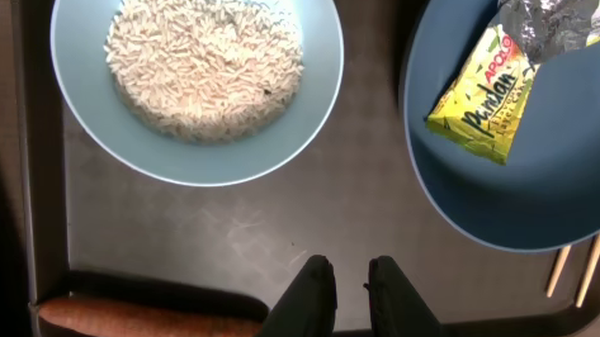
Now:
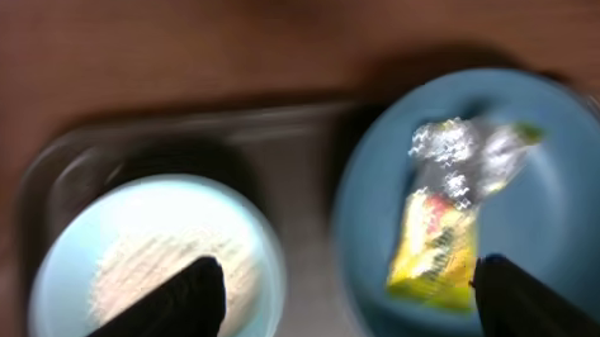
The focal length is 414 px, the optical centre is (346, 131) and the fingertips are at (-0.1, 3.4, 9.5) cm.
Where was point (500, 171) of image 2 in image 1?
[598, 23]
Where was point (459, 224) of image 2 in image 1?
[521, 75]
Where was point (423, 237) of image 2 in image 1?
[480, 78]
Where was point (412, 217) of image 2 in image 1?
[478, 53]
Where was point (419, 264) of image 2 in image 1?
[466, 105]
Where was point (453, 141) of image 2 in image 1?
out of view
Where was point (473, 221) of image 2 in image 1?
[532, 76]
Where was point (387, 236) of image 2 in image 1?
[448, 66]
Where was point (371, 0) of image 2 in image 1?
out of view
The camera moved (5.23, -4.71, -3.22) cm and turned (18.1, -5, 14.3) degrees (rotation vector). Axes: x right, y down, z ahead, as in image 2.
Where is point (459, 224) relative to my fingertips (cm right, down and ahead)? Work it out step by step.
In image 1: (521, 75)
Lens distortion: small
With the camera's turn undone = (521, 75) rotated by (-18.1, 5, -14.3) degrees = (560, 158)
Parallax in x = 560 − 459 = 101 px
Pixels from centre = 560 − 346 = 214 px
Depth = (focal length × move right − pixels from centre × move ahead) ÷ parallax = (414 × 5.23 − 214 × (-3.22)) ÷ 101 = (2165.22 − (-689.08)) ÷ 101 = 2854.3 ÷ 101 = 28.3 cm
Right of the camera = (x − centre x) × depth ÷ focal length = (459 − 346) × 28.3 ÷ 414 = 7.7 cm
Down from the camera = (y − centre y) × depth ÷ focal length = (224 − 131) × 28.3 ÷ 414 = 6.4 cm
Offset = (right, down, depth) − fingertips = (7.7, 6.4, 28.3) − (-0.1, 3.4, 9.5) = (7.8, 3.0, 18.8) cm
Between the fingers? no
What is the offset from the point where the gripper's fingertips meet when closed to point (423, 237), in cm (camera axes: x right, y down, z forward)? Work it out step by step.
In image 1: (480, 78)
Lens distortion: small
With the camera's turn undone = (480, 78) rotated by (-18.1, 5, -14.3) degrees = (519, 172)
Parallax in x = 519 − 423 = 96 px
Pixels from centre = 519 − 346 = 173 px
Depth = (focal length × move right − pixels from centre × move ahead) ÷ parallax = (414 × 5.23 − 173 × (-3.22)) ÷ 96 = (2165.22 − (-557.06)) ÷ 96 = 2722.28 ÷ 96 = 28.4 cm
Right of the camera = (x − centre x) × depth ÷ focal length = (423 − 346) × 28.4 ÷ 414 = 5.3 cm
Down from the camera = (y − centre y) × depth ÷ focal length = (237 − 131) × 28.4 ÷ 414 = 7.3 cm
Offset = (right, down, depth) − fingertips = (5.3, 7.3, 28.4) − (-0.1, 3.4, 9.5) = (5.4, 3.9, 18.9) cm
Between the fingers? no
